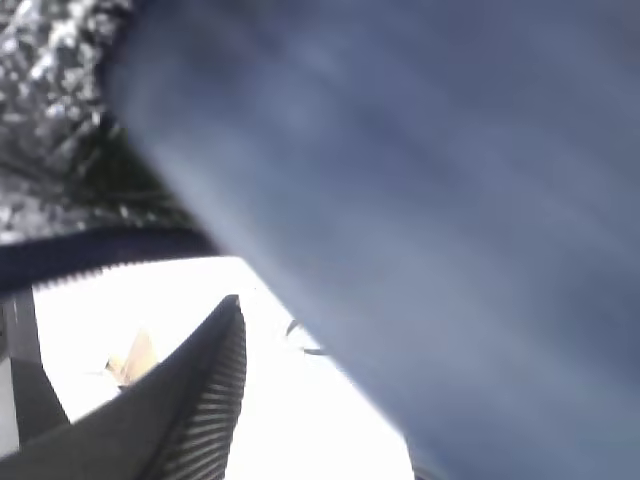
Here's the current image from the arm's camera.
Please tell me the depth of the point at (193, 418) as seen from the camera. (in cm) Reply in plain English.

I'd say 7.2 centimetres.

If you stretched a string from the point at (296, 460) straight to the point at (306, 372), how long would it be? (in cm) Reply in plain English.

~3.9 centimetres

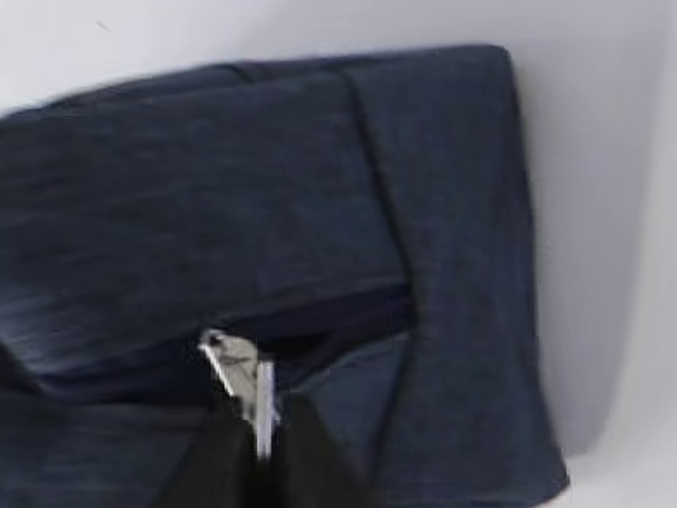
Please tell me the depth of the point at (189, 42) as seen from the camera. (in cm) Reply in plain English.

I'd say 35.0 centimetres.

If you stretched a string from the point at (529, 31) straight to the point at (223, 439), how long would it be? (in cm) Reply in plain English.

~18.5 centimetres

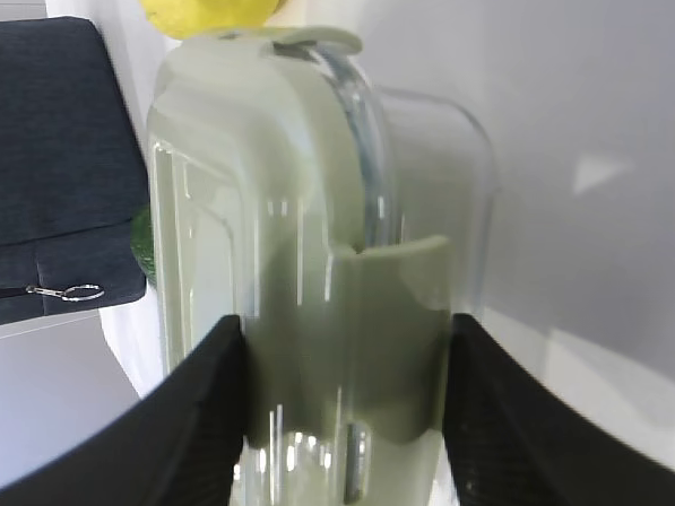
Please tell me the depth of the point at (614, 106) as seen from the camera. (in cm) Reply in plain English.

I'd say 10.0 centimetres.

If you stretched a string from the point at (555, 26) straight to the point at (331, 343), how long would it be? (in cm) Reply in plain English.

~7.5 centimetres

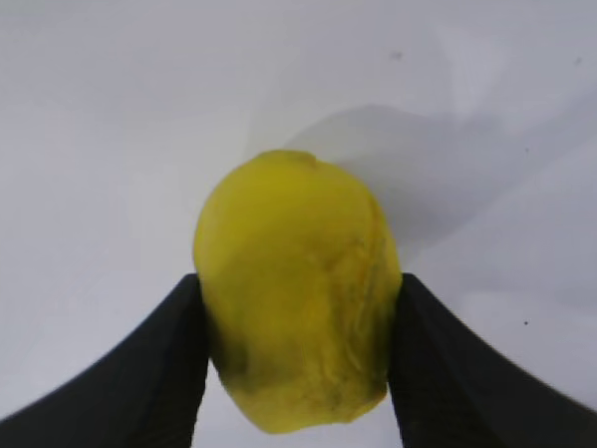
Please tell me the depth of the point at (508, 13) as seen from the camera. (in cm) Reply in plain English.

I'd say 12.3 centimetres.

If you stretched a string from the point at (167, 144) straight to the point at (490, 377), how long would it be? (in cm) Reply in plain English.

~10.1 centimetres

